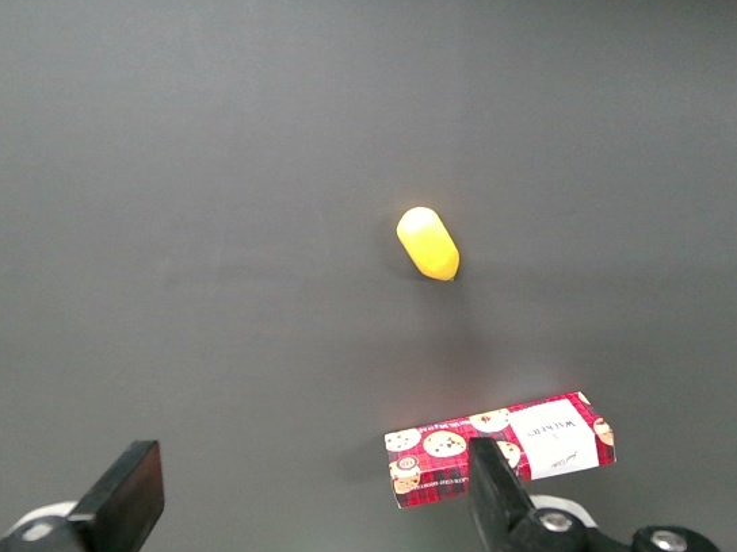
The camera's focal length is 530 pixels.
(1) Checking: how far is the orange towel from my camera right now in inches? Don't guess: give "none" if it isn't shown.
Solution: none
